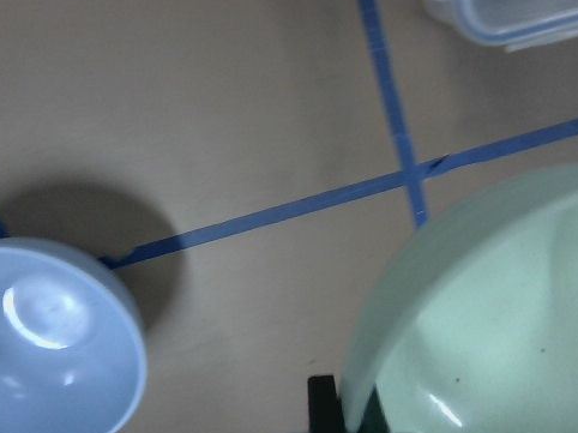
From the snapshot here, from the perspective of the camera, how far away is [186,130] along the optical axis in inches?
12.49

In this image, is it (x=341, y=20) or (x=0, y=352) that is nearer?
(x=341, y=20)

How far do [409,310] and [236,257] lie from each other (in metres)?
0.23

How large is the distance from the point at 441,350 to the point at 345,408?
0.07m

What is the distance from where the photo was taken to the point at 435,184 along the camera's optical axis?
33.3 centimetres

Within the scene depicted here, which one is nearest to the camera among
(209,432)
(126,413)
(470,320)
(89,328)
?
(470,320)

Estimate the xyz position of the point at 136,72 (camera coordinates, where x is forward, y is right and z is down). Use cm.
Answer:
(30.5, -8.4, -7.9)

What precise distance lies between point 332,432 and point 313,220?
0.22 m

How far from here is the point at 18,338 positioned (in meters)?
0.34

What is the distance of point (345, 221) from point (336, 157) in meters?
0.04

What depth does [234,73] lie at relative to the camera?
1.007 ft

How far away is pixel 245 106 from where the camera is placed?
1.028ft

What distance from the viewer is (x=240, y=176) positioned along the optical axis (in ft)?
1.08

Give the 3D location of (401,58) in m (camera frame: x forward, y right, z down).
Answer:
(0.307, 0.063, -0.088)

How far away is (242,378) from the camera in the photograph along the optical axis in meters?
0.38

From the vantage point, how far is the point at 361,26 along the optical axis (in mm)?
300

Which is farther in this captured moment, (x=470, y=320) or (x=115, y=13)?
(x=115, y=13)

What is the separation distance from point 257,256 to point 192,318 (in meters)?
0.06

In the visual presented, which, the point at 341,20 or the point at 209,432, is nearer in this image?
the point at 341,20

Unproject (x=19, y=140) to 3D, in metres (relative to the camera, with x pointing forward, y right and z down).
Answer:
(0.317, -0.152, -0.043)

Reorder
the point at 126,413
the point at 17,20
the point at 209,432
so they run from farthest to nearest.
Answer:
1. the point at 209,432
2. the point at 126,413
3. the point at 17,20

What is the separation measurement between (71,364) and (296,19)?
24.8 centimetres

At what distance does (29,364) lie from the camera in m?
0.34
